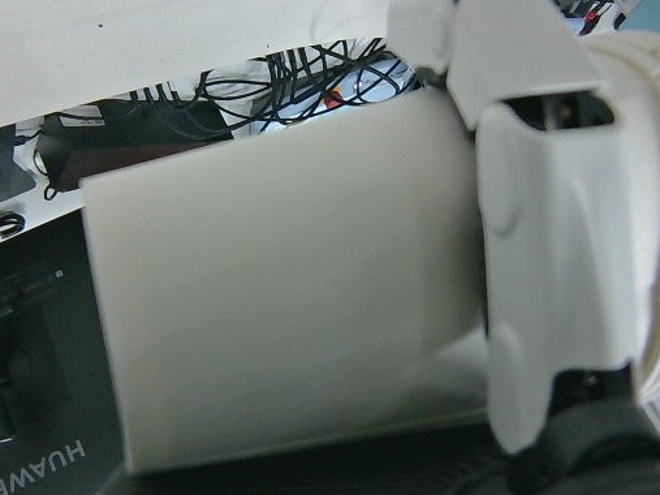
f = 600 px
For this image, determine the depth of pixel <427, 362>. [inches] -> 4.7 inches
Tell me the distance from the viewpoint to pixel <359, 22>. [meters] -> 0.694 meters
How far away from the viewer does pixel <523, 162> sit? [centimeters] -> 9.6 centimeters
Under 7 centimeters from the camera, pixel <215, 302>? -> No
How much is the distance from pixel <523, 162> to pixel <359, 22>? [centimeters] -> 64.7 centimeters
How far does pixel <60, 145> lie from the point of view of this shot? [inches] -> 27.4 inches
